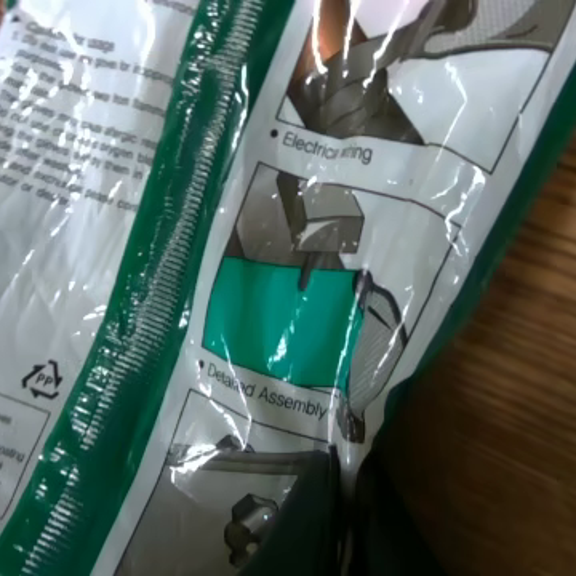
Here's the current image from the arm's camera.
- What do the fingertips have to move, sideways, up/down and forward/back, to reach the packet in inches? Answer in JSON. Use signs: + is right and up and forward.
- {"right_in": -0.8, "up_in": 1.9, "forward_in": 0.8}
